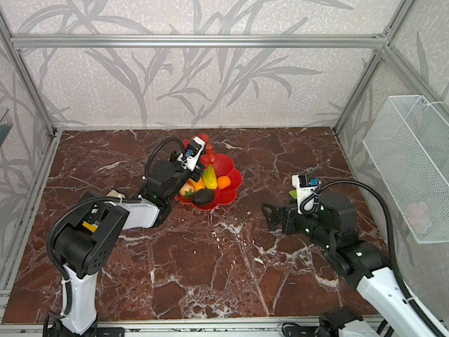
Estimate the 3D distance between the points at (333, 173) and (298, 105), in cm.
29.8
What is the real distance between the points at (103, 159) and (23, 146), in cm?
28.1
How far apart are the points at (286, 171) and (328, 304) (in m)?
0.45
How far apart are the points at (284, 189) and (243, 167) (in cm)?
16.5
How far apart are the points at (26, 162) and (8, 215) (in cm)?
20.8
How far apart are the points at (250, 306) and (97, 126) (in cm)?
88.6
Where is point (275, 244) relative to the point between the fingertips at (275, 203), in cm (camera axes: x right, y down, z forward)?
3.6, 14.5, 12.4
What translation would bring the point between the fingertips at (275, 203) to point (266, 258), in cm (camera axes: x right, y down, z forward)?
0.1, 17.9, 9.4
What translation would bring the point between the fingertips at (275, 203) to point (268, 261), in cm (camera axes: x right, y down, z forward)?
0.8, 18.8, 9.2
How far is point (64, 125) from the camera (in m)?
1.26
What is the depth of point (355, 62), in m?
1.06
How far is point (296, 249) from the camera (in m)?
0.92
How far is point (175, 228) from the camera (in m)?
0.96
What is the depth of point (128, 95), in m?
1.16
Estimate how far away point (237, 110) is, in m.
1.22
